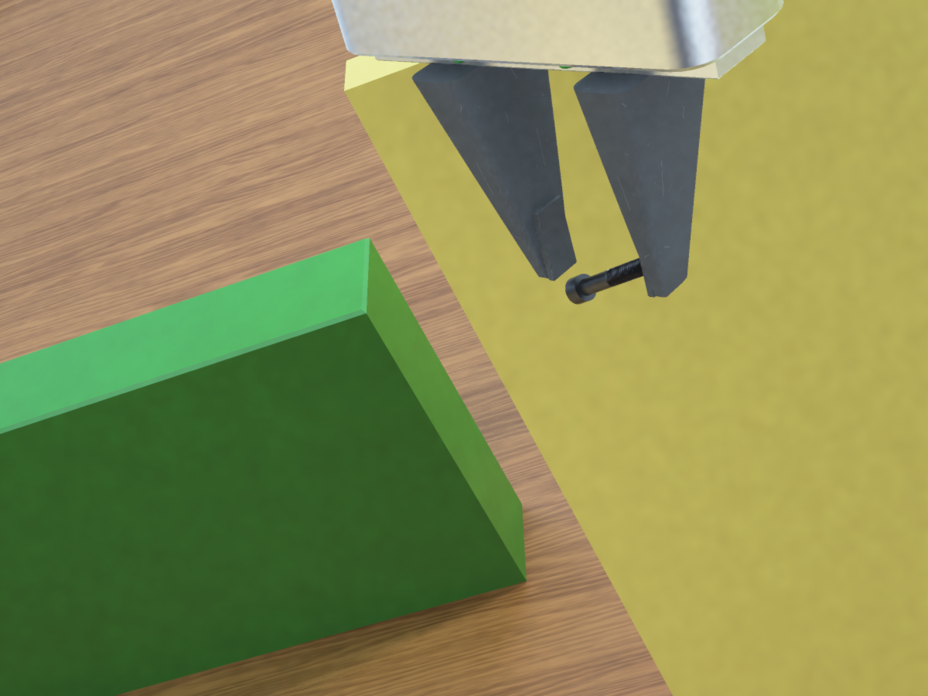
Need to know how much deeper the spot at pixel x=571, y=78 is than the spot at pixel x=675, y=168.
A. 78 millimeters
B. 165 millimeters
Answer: B. 165 millimeters
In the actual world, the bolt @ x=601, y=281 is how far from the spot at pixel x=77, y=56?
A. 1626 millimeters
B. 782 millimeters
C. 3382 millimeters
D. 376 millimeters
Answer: C. 3382 millimeters
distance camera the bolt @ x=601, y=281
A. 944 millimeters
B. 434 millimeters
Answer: B. 434 millimeters
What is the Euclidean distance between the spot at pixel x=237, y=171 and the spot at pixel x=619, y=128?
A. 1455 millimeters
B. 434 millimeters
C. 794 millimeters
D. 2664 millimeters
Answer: D. 2664 millimeters
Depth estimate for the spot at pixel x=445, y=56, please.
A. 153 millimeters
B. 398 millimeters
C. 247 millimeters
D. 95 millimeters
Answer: B. 398 millimeters
